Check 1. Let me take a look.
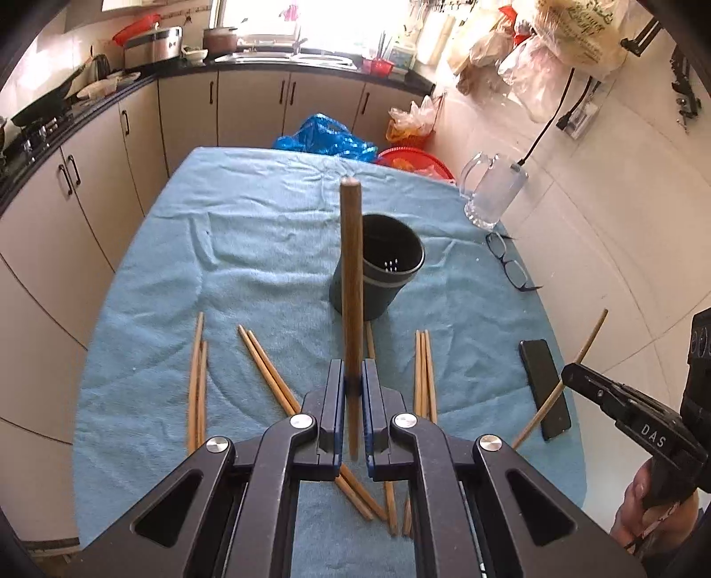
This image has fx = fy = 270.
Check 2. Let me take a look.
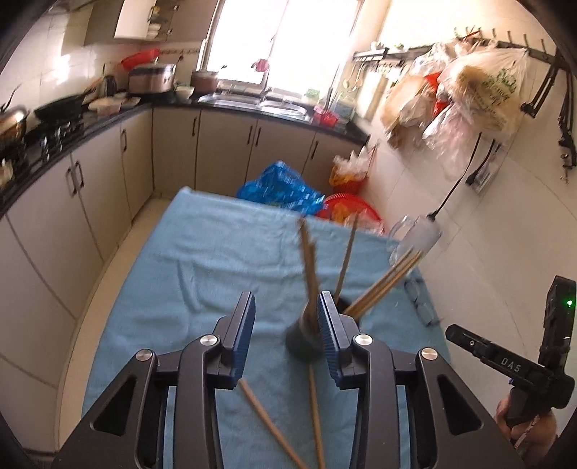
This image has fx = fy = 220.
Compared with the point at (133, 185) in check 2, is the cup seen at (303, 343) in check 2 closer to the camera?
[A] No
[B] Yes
[B]
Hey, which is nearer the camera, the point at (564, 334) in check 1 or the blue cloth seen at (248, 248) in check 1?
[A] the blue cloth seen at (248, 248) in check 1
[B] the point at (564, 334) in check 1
[A]
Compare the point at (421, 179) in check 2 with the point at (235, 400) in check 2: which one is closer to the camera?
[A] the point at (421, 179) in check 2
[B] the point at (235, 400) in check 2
[B]
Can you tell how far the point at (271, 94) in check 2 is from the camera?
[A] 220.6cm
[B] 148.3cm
[B]
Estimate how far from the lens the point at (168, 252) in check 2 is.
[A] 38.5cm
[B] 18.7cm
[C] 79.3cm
[A]
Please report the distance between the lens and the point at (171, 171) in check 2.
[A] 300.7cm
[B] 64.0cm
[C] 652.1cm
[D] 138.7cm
[D]
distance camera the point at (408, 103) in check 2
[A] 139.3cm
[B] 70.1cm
[B]
